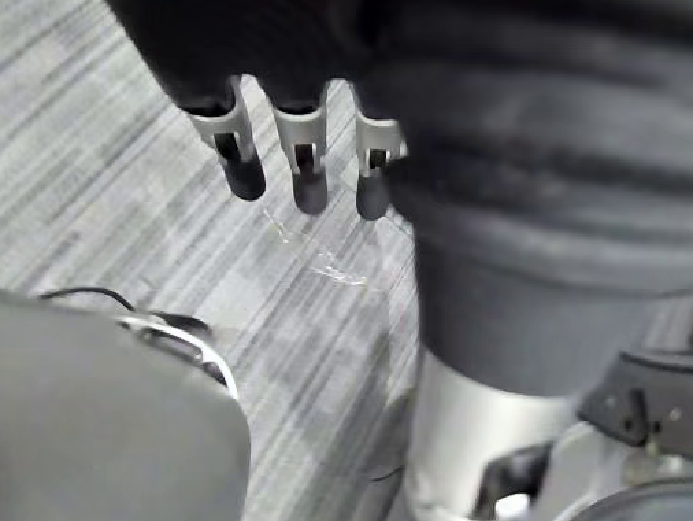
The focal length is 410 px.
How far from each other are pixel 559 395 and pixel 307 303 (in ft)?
1.84

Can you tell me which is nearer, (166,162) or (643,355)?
(643,355)

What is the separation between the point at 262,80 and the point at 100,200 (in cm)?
58.5

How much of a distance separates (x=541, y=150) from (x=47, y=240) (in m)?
0.64

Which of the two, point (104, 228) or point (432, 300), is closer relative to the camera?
point (432, 300)

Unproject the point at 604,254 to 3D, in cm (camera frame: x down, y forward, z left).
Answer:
(-0.1, 5.5, -3.5)

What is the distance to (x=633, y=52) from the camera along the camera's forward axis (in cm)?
4.6

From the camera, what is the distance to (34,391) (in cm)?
16.7

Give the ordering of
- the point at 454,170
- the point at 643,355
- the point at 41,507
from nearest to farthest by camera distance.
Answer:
the point at 454,170
the point at 41,507
the point at 643,355

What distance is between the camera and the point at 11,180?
21.66 inches

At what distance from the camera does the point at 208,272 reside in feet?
1.96

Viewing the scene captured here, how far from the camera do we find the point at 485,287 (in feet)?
0.21

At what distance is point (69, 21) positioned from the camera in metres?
0.61

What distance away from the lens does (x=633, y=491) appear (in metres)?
0.35

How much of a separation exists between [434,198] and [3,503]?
0.601 feet

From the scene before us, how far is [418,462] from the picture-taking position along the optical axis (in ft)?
0.28

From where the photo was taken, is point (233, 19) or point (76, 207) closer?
point (233, 19)

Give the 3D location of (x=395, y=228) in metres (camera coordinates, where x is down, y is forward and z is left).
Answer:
(-0.053, 0.697, -0.083)

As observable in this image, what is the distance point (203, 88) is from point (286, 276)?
0.55 m

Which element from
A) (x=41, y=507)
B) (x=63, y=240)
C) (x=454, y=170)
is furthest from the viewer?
(x=63, y=240)

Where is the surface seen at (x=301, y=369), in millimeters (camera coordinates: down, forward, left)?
(161, 604, 65)

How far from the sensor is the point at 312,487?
1.880 feet

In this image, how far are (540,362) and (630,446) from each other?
40.0 centimetres
